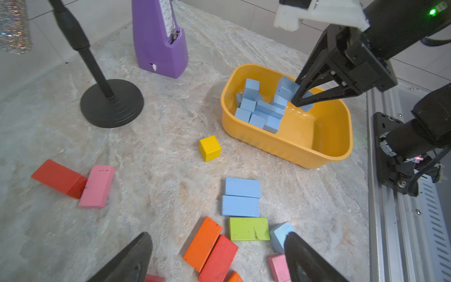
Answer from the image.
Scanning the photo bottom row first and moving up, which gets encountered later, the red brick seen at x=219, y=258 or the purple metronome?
the purple metronome

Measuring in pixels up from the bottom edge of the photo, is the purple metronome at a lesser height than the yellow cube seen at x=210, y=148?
no

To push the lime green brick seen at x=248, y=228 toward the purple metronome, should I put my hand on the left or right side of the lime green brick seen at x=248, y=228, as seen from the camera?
right

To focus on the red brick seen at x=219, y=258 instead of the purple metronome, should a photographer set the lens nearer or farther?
nearer

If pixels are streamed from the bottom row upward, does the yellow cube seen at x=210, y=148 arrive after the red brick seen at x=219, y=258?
yes

